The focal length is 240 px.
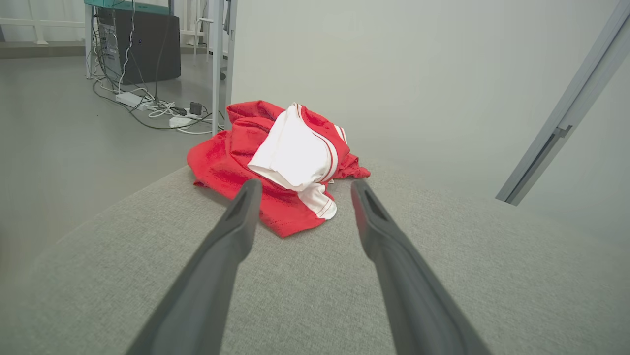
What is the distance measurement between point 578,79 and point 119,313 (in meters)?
0.922

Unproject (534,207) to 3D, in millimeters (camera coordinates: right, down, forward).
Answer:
(645, 109, 678)

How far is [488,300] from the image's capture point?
0.228m

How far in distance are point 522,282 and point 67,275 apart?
1.425ft

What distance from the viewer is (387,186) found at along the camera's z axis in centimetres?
38.4

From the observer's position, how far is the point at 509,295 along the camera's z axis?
23.7 cm

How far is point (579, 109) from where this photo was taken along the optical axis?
1.840 ft

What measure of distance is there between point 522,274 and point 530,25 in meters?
0.607

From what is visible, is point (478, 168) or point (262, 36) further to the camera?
point (262, 36)

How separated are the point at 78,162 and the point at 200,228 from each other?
133.7 centimetres

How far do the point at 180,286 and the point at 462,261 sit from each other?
11.67 inches

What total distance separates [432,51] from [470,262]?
0.588 metres

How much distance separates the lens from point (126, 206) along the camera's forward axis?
255mm

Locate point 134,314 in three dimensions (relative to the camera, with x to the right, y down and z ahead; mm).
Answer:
(-132, 106, 171)

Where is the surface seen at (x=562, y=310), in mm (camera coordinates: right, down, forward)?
(257, 144, 230)

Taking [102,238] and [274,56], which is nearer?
[102,238]

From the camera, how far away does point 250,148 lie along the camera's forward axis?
305mm

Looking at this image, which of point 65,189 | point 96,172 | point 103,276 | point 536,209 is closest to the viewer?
point 103,276

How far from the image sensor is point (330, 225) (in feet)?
0.910

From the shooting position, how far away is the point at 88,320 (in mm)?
161

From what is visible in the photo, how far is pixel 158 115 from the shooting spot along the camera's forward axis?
1662 mm

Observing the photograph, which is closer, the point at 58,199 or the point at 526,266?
the point at 526,266

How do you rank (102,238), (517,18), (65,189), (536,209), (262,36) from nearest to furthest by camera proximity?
1. (102,238)
2. (517,18)
3. (536,209)
4. (262,36)
5. (65,189)
